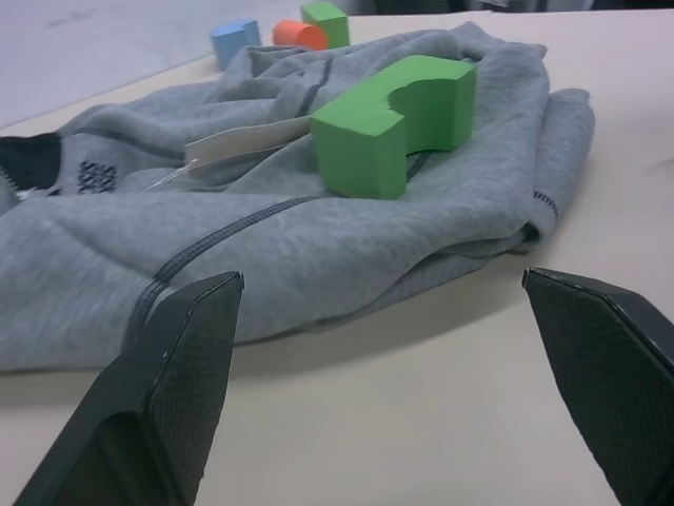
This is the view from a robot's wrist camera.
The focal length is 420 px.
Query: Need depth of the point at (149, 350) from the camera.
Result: 6.5 cm
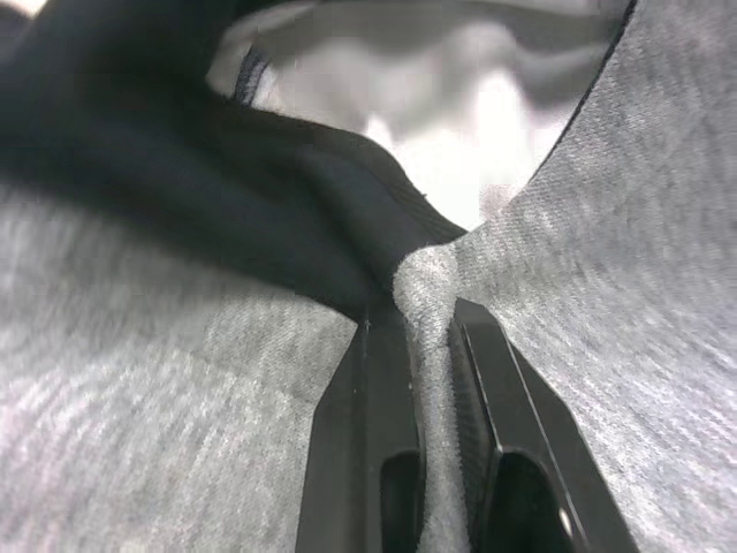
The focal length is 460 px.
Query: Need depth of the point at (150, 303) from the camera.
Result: 10.0 cm
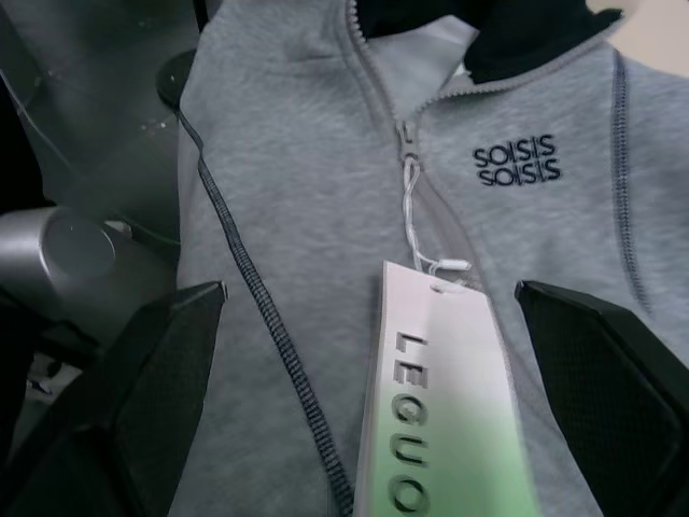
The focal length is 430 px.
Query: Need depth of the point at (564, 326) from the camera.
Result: 8.5 cm
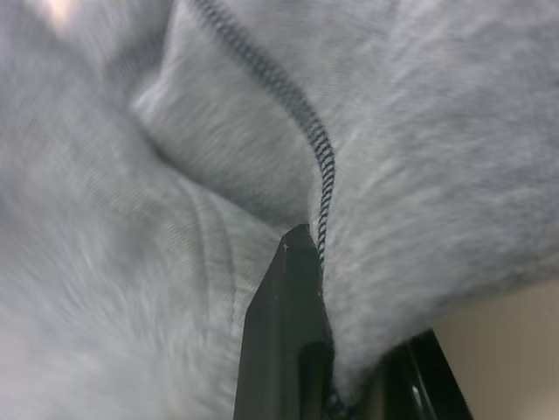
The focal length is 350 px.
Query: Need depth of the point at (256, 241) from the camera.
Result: 8.3 cm
